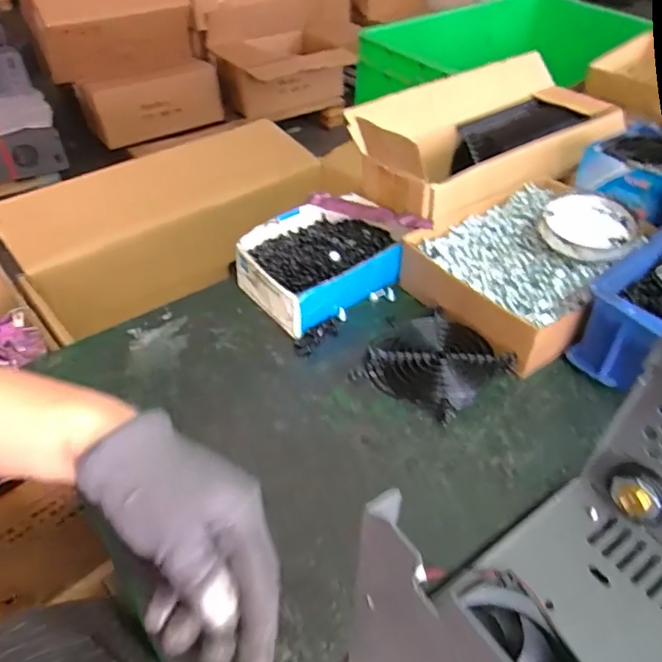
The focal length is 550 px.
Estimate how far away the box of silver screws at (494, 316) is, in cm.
53.0
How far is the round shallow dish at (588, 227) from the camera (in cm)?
53.4
